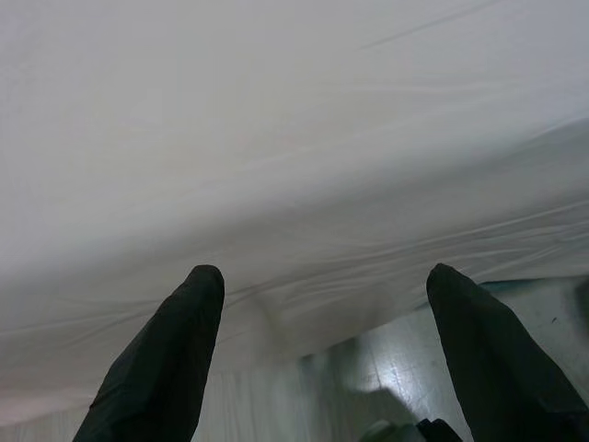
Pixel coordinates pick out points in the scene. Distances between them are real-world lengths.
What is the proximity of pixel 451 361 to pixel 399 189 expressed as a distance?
0.078 meters

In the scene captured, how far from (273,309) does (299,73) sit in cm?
13.3

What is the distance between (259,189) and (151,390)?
9.7cm

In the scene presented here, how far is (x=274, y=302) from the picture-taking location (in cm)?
21.3

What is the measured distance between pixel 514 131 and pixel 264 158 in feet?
0.319

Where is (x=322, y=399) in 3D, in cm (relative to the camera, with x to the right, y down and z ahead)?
(3.6, 24.2, 50.6)

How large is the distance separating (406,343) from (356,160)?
1.452ft

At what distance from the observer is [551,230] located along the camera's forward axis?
0.198m

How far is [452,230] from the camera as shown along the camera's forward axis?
0.179 m

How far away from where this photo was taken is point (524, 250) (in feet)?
0.713

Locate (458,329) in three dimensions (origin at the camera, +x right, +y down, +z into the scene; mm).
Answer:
(37, 24, 84)

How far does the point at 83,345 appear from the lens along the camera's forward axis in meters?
0.211

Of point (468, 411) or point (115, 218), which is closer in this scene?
point (468, 411)

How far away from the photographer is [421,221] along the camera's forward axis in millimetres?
168

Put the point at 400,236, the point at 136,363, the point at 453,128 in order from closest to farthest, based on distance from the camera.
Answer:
the point at 136,363 → the point at 453,128 → the point at 400,236

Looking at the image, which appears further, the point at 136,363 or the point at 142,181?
the point at 142,181

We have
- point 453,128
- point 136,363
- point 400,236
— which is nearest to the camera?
point 136,363

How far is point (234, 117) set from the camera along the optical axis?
15.7 centimetres

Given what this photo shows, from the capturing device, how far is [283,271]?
0.184 m

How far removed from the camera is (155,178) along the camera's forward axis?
0.507ft

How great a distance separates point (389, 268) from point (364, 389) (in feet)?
1.196

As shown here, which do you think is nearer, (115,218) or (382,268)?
(115,218)

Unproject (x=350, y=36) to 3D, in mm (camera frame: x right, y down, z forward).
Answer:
(23, -80, 161)
